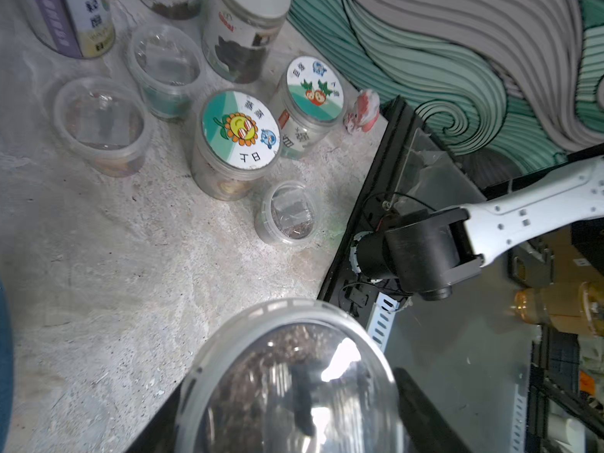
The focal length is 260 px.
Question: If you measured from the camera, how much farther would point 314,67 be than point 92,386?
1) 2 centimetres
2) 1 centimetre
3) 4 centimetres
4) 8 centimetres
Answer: 4

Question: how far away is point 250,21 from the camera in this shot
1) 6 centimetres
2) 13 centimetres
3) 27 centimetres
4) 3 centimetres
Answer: 3

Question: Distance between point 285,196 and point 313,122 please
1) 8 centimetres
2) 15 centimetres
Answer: 1

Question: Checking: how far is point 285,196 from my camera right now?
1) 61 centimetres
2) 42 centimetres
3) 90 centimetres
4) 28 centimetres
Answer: 4

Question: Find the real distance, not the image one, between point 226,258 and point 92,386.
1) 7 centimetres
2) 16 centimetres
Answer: 2

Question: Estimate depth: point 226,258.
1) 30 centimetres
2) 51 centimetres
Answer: 1

